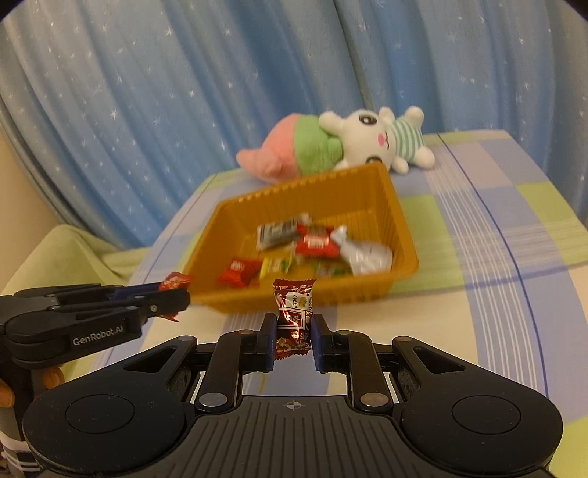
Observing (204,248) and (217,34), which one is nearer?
(204,248)

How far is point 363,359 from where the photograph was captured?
3.05 inches

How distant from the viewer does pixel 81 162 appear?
0.834 meters

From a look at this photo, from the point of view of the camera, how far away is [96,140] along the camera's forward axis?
79.9cm

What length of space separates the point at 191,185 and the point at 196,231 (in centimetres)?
40.1

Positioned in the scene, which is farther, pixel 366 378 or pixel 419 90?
pixel 419 90

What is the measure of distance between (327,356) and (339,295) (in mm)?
196

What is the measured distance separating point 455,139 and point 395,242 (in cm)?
38.5

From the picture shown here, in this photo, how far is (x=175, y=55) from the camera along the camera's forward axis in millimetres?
526

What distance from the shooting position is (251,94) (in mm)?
615

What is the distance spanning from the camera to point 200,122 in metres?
0.675

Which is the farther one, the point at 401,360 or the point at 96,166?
the point at 96,166

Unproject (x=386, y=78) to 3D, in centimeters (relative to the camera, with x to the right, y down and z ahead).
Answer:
(21.3, -40.2, 50.9)

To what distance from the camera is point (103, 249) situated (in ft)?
3.644

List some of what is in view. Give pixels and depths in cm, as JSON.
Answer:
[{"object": "pale green cushion", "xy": [66, 250], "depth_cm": 93.6}, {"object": "checked cloth", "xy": [496, 228], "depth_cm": 28.9}]

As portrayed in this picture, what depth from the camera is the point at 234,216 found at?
44.4cm

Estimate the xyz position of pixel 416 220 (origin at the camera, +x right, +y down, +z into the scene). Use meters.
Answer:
(0.172, -0.048, 0.355)

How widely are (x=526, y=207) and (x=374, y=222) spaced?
241mm
